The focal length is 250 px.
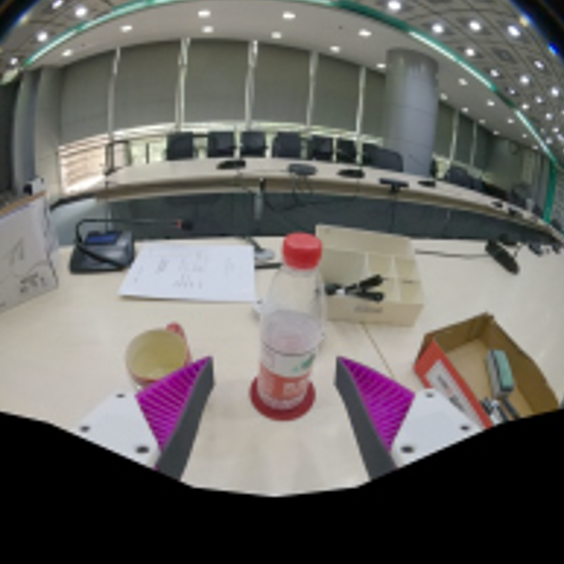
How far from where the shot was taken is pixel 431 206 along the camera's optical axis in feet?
6.869

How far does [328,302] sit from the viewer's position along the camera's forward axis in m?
0.444

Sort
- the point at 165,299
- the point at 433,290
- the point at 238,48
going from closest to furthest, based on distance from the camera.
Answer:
1. the point at 165,299
2. the point at 433,290
3. the point at 238,48

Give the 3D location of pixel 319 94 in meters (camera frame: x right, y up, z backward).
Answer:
(0.855, 4.015, -4.384)

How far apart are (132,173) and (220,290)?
1821 mm

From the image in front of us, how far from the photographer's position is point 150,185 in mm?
1459

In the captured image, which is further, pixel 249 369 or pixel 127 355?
pixel 249 369

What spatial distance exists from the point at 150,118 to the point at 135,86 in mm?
801

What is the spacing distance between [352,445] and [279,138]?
16.014 ft

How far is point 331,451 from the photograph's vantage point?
0.259m

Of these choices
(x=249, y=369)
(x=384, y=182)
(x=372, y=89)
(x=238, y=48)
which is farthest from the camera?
(x=372, y=89)

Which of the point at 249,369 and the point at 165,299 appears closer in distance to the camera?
the point at 249,369

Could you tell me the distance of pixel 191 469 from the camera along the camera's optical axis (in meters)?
0.221

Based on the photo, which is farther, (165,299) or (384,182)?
(384,182)

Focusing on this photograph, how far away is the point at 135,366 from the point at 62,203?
5290 mm

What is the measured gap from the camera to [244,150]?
4240mm

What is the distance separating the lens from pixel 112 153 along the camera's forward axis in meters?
3.363

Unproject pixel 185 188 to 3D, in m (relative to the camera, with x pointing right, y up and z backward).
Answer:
(-0.639, 0.613, -1.526)

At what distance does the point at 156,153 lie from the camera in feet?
12.792

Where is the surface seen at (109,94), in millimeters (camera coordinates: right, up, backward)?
(-3179, 3368, -2817)

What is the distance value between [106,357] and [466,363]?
63.2 cm

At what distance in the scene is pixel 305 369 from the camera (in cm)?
25.7

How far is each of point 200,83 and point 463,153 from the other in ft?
25.432
